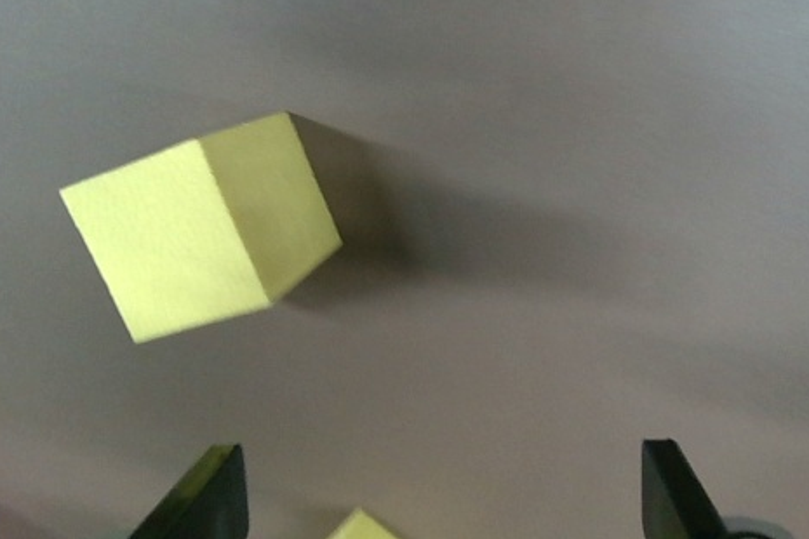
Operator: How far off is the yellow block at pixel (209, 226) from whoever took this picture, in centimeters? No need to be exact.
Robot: That's 21 cm.
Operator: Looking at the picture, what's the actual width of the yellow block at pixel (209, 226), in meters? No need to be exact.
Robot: My estimate is 0.06 m.
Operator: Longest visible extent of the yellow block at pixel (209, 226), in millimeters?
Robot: 82 mm, roughly.
